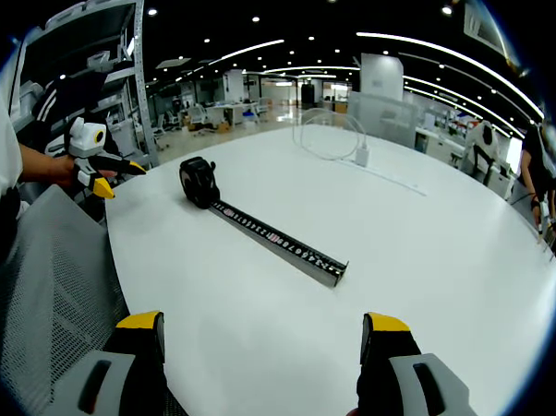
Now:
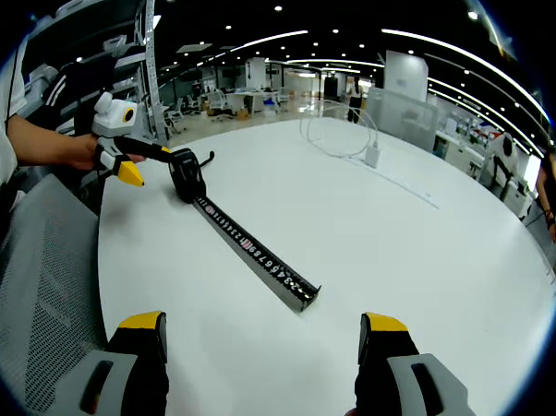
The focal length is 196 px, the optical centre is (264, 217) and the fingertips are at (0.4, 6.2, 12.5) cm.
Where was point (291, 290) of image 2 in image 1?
[323, 269]
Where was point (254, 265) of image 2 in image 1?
[285, 254]
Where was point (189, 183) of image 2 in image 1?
[203, 189]
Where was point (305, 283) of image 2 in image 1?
[334, 262]
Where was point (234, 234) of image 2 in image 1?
[259, 231]
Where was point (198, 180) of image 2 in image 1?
[211, 186]
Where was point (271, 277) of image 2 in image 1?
[304, 261]
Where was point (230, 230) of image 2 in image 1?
[254, 227]
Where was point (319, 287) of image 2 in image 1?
[346, 264]
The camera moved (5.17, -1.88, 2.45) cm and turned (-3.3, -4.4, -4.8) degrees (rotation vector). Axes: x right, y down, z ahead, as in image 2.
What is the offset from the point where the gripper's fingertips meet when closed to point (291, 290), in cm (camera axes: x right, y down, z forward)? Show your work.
Match in image 1: (323, 269)
Lens distortion: small
Corrected for the turn = (323, 269) rotated by (3.3, 4.4, 4.8) degrees = (335, 264)
Parallax in x = 335 − 291 = 44 px
Pixels from centre = 335 − 264 = 71 px
Depth = (focal length × move right − pixels from centre × move ahead) ÷ parallax = (196 × 5.17 − 71 × 2.45) ÷ 44 = (1013.32 − 173.95) ÷ 44 = 839.37 ÷ 44 = 19.1 cm
Right of the camera ≈ 2.8 cm
Down from the camera ≈ 7.4 cm
Offset = (right, down, depth) − fingertips = (2.8, 7.4, 19.1) − (0.4, 6.2, 12.5) = (2.4, 1.2, 6.6) cm
Would closing now pinch that exact spot? no
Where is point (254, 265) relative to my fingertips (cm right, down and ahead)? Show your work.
Match in image 1: (285, 254)
Lens distortion: small
Corrected for the turn = (285, 254) rotated by (3.3, 4.4, 4.8) degrees = (297, 245)
Parallax in x = 297 − 254 = 43 px
Pixels from centre = 297 − 264 = 33 px
Depth = (focal length × move right − pixels from centre × move ahead) ÷ parallax = (196 × 5.17 − 33 × 2.45) ÷ 43 = (1013.32 − 80.85) ÷ 43 = 932.47 ÷ 43 = 21.7 cm
Right of the camera = (x − centre x) × depth ÷ focal length = (254 − 264) × 21.7 ÷ 196 = -1.1 cm
Down from the camera = (y − centre y) × depth ÷ focal length = (265 − 217) × 21.7 ÷ 196 = 5.3 cm
Offset = (right, down, depth) − fingertips = (-1.1, 5.3, 21.7) − (0.4, 6.2, 12.5) = (-1.5, -0.9, 9.2) cm
Would closing now pinch that exact spot? no
